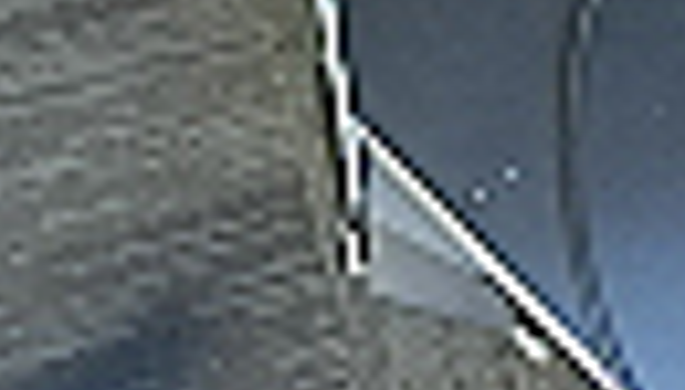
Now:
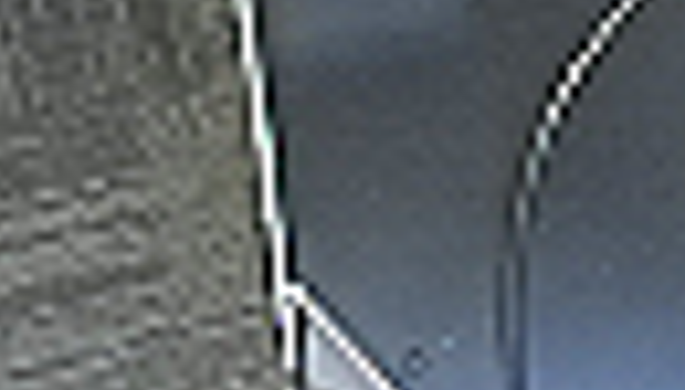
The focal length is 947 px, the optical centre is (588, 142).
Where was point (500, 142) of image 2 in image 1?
out of view
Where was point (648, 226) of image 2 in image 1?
out of view
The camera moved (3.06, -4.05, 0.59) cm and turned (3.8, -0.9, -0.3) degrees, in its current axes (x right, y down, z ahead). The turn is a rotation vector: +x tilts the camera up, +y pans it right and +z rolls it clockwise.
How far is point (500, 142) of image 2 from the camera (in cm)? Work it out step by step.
Same point in image 1: out of view, so can't triangulate
Depth ≈ 40.8 cm
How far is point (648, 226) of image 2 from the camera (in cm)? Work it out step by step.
Same point in image 1: out of view, so can't triangulate
Depth ≈ 40.8 cm
